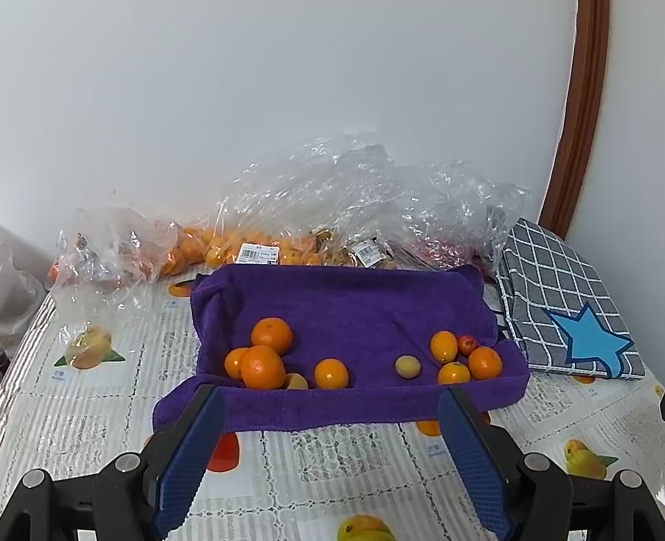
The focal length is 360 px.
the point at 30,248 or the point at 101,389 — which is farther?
the point at 30,248

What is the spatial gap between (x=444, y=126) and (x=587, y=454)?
0.56 metres

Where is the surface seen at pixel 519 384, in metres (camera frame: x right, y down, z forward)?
(0.194, 0.115, 0.317)

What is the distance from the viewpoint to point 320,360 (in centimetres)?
36.0

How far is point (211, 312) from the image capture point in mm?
360

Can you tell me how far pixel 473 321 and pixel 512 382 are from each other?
127 mm

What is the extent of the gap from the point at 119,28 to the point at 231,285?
446 millimetres

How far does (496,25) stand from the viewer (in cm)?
49.8

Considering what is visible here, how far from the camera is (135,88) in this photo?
43.4 cm

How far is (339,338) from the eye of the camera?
0.39m

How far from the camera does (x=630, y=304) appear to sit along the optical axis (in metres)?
0.53

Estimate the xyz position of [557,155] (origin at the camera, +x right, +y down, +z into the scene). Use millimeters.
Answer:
(507, -270, 658)

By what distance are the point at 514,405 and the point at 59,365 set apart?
0.51 meters

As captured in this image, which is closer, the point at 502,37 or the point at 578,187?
the point at 502,37

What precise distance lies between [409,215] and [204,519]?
1.606ft

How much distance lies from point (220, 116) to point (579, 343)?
62.1cm

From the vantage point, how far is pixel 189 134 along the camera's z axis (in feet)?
1.62

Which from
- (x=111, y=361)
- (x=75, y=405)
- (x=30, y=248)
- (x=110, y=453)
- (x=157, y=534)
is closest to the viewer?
(x=157, y=534)

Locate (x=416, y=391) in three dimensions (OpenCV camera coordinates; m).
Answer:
(0.075, 0.107, 0.297)

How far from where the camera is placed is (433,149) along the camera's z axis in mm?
604

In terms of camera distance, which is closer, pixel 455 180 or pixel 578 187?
pixel 455 180

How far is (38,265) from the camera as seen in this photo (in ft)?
1.67

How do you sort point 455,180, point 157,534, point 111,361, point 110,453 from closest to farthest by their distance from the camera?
point 157,534 → point 110,453 → point 111,361 → point 455,180
